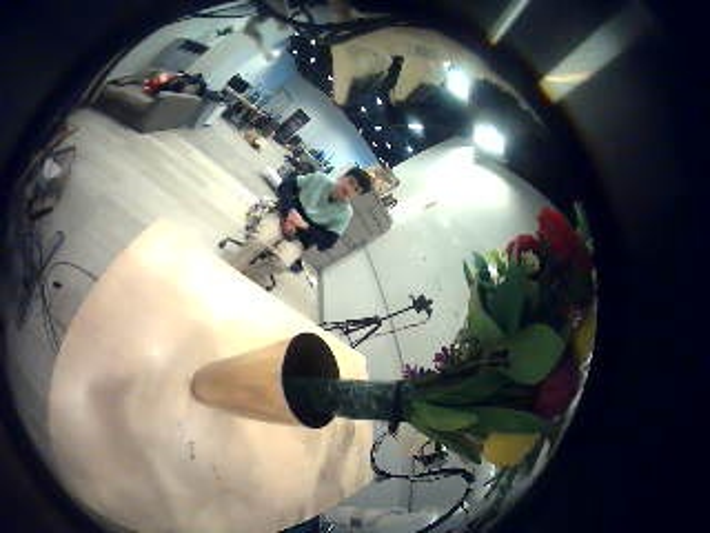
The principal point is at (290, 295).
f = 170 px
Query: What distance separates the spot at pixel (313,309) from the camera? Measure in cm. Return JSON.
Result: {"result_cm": 220.5}
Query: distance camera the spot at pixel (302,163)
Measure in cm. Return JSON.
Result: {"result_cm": 297.8}
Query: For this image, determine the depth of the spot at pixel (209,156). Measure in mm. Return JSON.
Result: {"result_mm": 1819}
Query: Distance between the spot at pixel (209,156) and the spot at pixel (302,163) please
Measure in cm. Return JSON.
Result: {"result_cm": 202.0}
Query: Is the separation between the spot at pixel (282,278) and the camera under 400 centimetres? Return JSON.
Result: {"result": true}
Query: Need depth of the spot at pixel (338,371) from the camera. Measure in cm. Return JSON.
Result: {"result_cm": 19.6}
